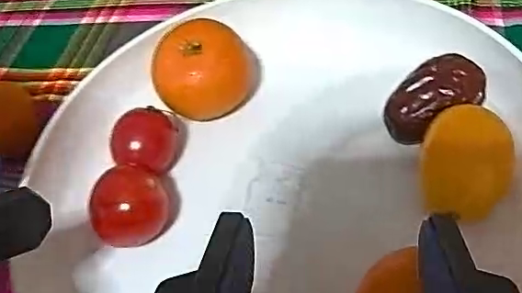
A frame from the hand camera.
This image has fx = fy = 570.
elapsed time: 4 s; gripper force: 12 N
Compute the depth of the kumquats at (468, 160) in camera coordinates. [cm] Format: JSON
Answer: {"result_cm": 16.9}
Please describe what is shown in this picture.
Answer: The picture shows several small fruits, including red, orange and yellow ones and a wrinkled dark brown one, mostly on a plate resting on a patterned cloth, with dark gripper fingers in the foreground.
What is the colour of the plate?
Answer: White
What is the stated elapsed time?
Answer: The stated elapsed time is 4 seconds.
